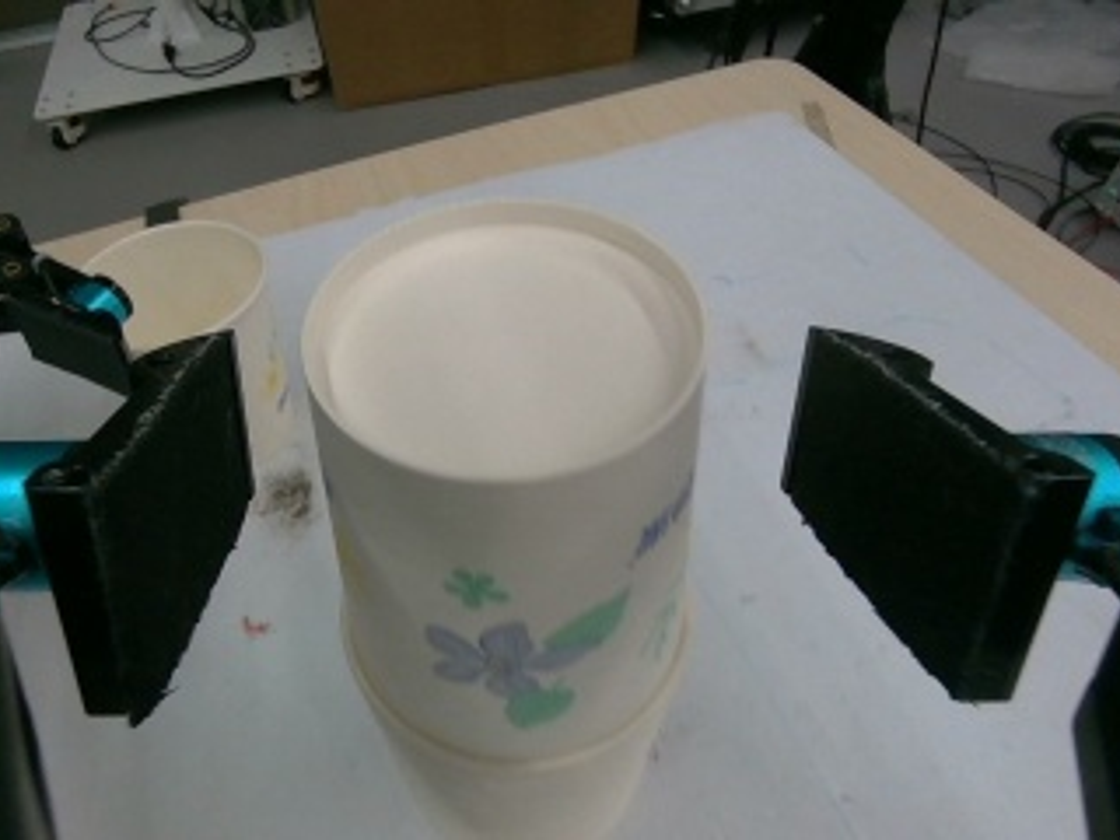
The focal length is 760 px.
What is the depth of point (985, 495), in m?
0.073
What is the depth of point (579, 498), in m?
0.090
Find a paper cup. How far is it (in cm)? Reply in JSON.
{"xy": [505, 323], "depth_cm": 10.6}
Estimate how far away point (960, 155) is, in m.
1.522
